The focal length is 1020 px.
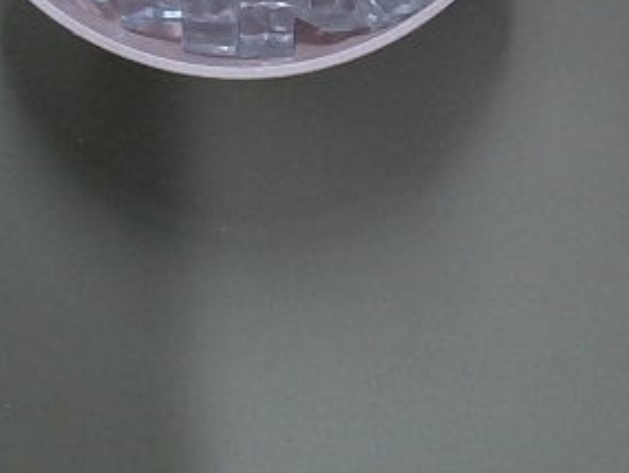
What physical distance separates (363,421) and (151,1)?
17.9 cm

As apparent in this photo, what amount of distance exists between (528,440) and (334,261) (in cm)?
10.2

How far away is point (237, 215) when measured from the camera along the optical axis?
0.402m

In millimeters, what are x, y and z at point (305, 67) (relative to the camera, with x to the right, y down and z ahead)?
(-3, -51, 307)

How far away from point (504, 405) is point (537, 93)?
12.2cm

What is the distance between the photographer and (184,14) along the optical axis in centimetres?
35.0

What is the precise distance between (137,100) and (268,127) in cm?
5.3

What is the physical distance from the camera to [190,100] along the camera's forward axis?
0.401 metres

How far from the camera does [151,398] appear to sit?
40.2 cm

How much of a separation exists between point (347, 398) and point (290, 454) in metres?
0.031

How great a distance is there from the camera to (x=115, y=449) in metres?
0.401

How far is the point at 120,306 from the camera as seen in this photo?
40.1cm

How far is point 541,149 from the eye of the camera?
15.91 inches

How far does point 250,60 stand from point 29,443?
0.176 meters

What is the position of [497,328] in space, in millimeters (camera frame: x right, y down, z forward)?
(71, 36, 404)

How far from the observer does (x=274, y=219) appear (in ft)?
1.319

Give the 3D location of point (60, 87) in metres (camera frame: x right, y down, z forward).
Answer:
(-0.101, -0.059, 0.400)

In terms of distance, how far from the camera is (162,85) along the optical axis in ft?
1.315
